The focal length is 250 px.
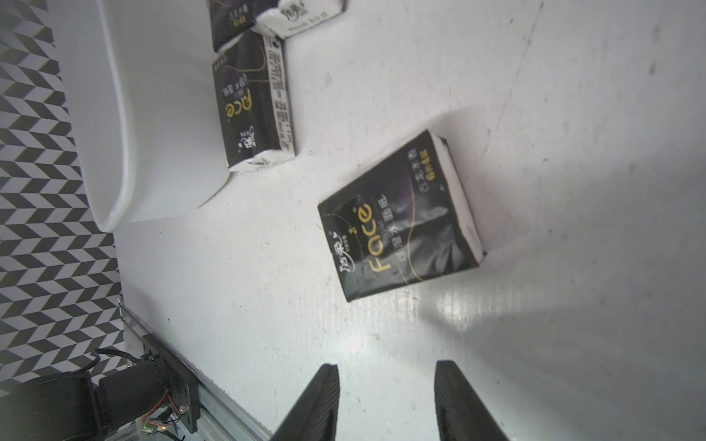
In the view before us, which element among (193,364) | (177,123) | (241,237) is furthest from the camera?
(193,364)

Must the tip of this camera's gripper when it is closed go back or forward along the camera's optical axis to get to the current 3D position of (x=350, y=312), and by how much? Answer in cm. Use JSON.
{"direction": "forward", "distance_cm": 4.3}

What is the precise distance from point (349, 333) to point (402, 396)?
0.129 feet

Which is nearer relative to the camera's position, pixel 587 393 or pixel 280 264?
pixel 587 393

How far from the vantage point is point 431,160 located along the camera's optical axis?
81 mm

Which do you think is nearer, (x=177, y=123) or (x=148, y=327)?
(x=177, y=123)

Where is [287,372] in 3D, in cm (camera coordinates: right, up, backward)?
(-5.6, -9.9, -18.0)

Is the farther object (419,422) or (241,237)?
(241,237)

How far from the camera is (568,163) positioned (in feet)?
0.255

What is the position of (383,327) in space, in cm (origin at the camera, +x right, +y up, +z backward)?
(1.0, -4.7, -12.5)

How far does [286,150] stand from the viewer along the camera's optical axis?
13.9cm

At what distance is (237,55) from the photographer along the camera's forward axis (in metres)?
0.132

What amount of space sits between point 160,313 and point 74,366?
0.357 meters

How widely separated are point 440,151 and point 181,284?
1.042ft

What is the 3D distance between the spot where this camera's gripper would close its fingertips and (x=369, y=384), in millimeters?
51

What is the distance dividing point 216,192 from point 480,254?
0.210 m

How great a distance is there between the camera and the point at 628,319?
7.4 centimetres

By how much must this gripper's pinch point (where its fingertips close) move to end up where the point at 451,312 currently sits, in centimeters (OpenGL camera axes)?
(3.2, 1.7, -1.0)

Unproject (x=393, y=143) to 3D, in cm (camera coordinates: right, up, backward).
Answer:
(1.3, 3.5, -11.0)

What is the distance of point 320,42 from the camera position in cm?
12.6

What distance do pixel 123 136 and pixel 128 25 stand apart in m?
0.052

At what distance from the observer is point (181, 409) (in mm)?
311

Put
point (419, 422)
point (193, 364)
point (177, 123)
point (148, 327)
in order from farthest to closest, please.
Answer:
1. point (148, 327)
2. point (193, 364)
3. point (177, 123)
4. point (419, 422)

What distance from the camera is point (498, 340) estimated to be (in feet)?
0.313

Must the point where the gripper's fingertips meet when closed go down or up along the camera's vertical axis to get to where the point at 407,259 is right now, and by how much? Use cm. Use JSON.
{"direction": "up", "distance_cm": 4.0}

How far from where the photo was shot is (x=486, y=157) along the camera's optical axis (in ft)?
0.296

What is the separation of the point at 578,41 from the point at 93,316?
0.776 meters
